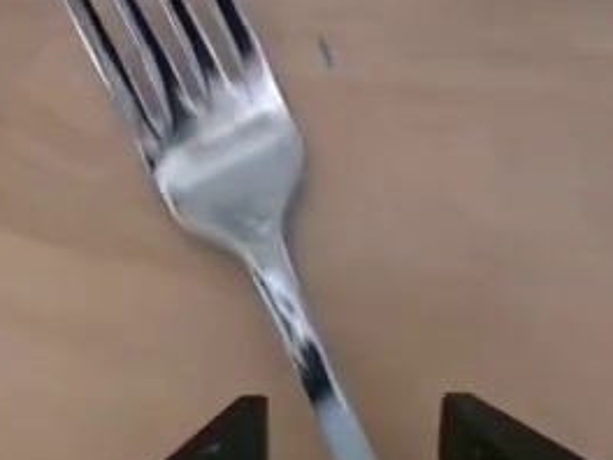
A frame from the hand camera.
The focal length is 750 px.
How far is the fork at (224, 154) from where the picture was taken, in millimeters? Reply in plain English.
From where the picture was taken, the fork at (224, 154) is about 123 mm away.
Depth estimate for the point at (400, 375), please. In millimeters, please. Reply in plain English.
Looking through the camera, the point at (400, 375) is about 119 mm away.
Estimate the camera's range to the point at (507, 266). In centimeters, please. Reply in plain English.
Seen from the camera, the point at (507, 266) lies at a depth of 12.2 cm.
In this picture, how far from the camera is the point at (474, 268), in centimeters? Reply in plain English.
The range from the camera to the point at (474, 268) is 12.1 cm.
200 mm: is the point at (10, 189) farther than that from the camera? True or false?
False
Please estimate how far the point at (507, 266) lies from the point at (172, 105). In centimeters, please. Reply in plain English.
The straight-line distance between the point at (507, 266) and the point at (172, 105) is 6.1 cm.
